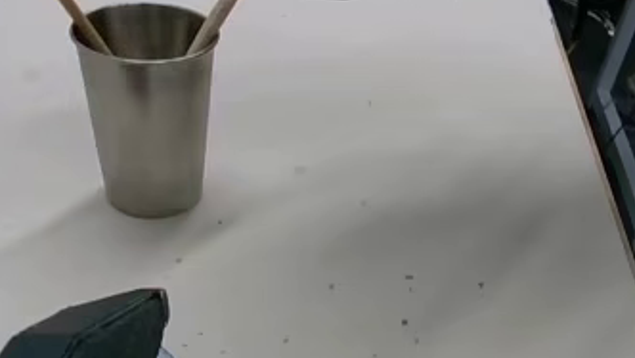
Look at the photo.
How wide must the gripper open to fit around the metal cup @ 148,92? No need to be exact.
about 5 cm
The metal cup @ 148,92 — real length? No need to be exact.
about 10 cm
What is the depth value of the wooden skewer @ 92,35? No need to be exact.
about 34 cm
